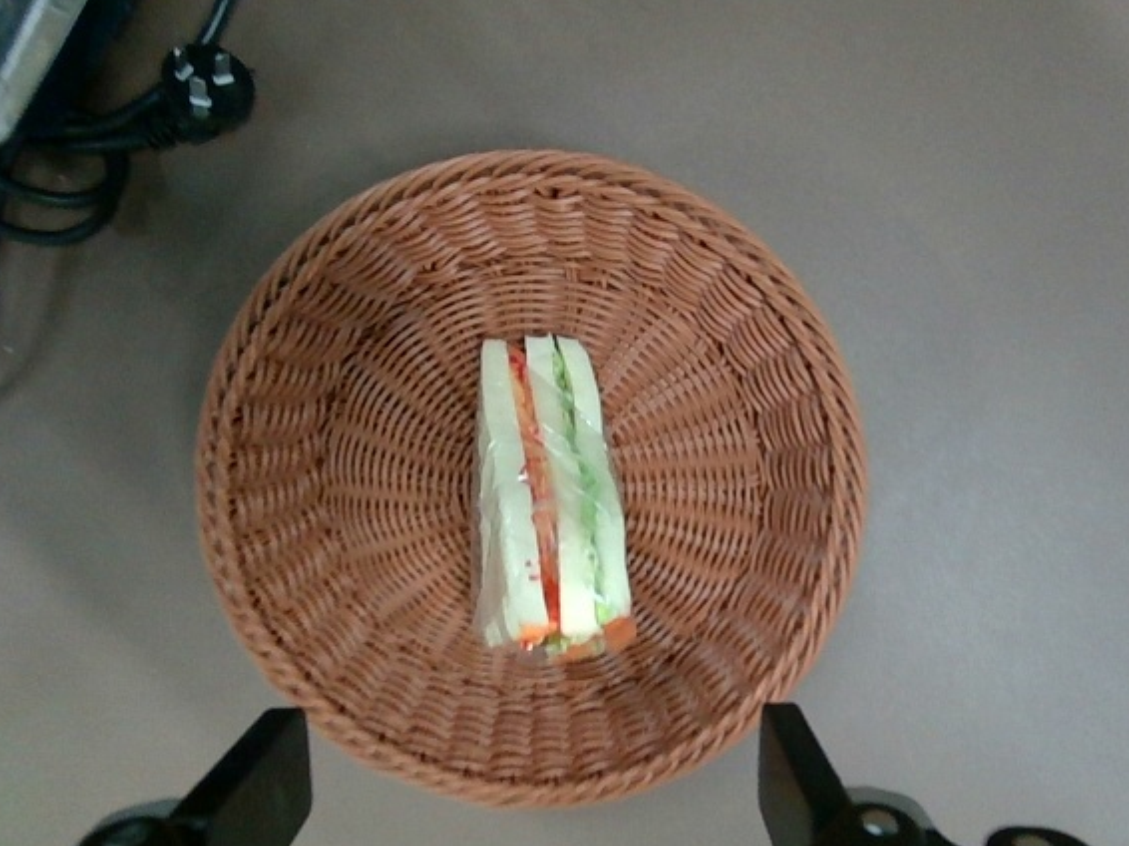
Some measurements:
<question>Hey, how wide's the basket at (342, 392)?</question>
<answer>About 29.0 centimeters, judging by the image.</answer>
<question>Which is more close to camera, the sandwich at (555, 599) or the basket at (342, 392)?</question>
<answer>It looks like the sandwich is nearer.</answer>
